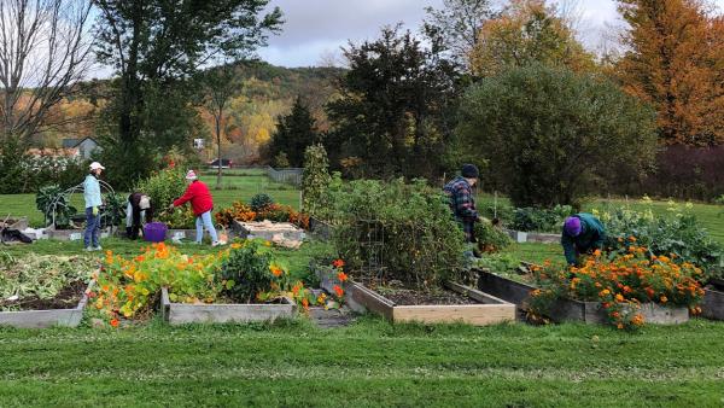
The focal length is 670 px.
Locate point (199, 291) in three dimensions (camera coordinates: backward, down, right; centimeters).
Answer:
(-664, 86, -160)

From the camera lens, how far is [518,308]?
7602 millimetres

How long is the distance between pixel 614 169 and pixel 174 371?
1684cm

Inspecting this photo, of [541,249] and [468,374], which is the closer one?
[468,374]

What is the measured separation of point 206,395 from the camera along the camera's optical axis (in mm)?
4387

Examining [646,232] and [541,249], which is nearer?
[646,232]

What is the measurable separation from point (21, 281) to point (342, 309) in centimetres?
333

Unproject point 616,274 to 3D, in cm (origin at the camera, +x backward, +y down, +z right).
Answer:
(-674, 71, 254)

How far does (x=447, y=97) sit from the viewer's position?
99.9 ft

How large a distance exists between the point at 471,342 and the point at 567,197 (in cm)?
1398

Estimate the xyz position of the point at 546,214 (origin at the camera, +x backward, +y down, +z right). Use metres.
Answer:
(-14.92, 0.23, 4.07)

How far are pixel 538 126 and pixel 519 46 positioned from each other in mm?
23402

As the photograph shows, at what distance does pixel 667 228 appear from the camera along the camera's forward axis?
339 inches

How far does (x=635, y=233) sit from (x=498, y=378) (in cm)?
448

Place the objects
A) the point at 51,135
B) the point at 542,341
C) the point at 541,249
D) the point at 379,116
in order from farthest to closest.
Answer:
1. the point at 51,135
2. the point at 379,116
3. the point at 541,249
4. the point at 542,341

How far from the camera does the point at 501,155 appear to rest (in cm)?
1900

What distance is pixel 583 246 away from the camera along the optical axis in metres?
8.18

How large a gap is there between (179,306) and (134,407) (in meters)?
2.06

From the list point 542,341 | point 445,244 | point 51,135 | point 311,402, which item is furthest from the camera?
point 51,135

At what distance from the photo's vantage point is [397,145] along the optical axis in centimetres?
3058

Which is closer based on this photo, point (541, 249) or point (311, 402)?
point (311, 402)

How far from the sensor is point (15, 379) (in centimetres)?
459

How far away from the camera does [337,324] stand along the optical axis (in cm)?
671
